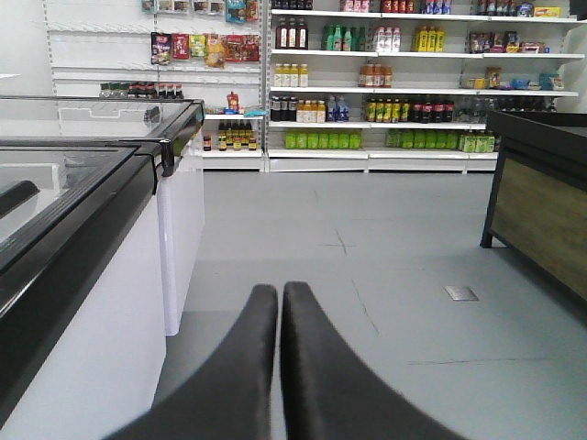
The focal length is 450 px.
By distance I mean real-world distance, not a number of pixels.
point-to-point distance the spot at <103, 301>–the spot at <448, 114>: 13.1 ft
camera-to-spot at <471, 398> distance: 4.7 ft
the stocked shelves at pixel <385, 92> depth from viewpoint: 12.9 ft
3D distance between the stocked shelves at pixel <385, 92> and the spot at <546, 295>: 7.7 ft
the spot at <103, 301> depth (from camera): 2.0 ft
